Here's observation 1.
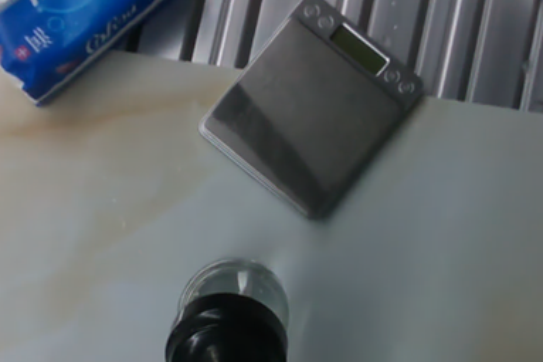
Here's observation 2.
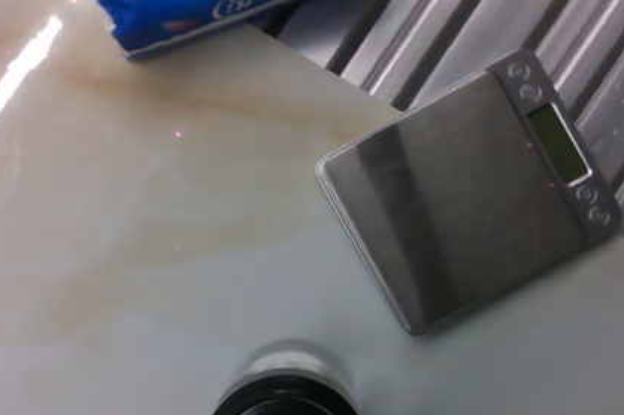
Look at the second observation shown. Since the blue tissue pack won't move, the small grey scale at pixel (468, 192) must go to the left in the image to meet it.
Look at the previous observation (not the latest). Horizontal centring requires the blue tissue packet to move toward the right.
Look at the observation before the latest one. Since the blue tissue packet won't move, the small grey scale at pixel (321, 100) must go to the left in the image to meet it.
